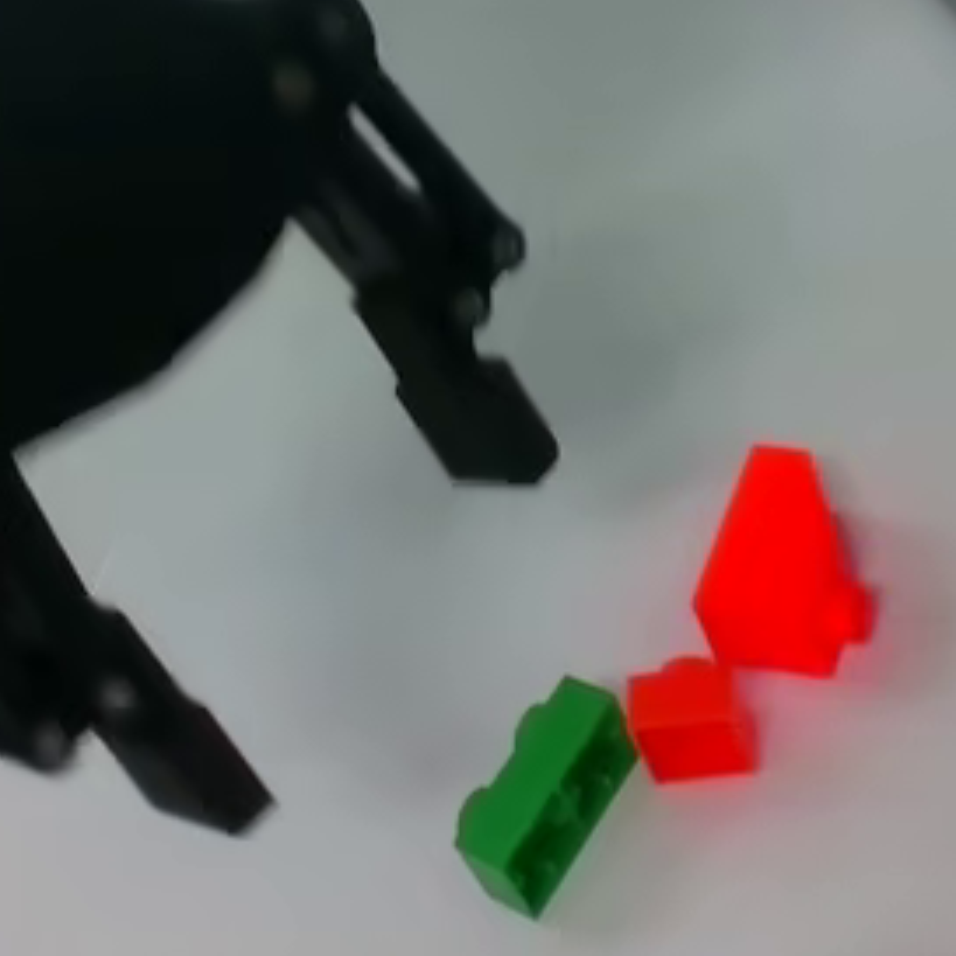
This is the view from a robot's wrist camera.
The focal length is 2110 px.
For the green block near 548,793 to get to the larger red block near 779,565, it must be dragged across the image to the right.
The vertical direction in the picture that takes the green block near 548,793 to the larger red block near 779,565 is up.
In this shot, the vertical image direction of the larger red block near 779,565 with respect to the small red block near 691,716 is up.
